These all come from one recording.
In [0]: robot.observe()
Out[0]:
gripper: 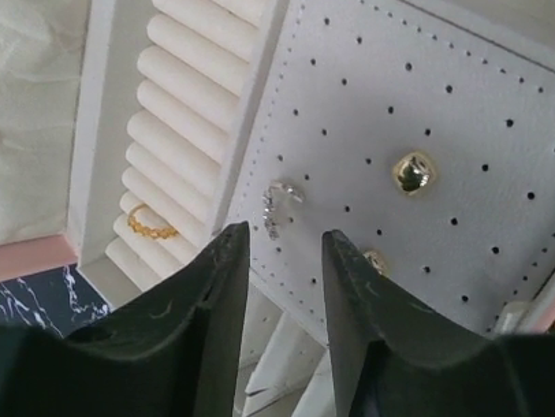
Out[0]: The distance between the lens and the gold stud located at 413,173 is 14 cm.
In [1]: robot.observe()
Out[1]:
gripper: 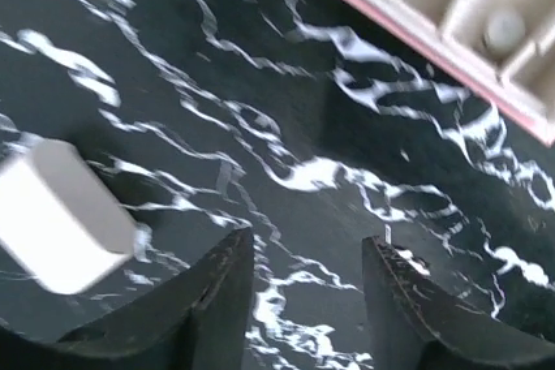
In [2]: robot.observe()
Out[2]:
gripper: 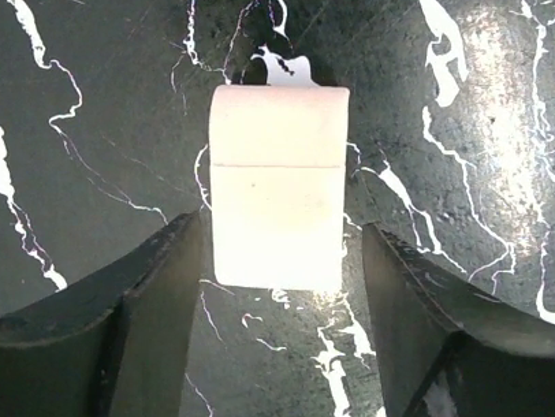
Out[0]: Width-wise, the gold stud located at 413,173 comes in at 1 cm.
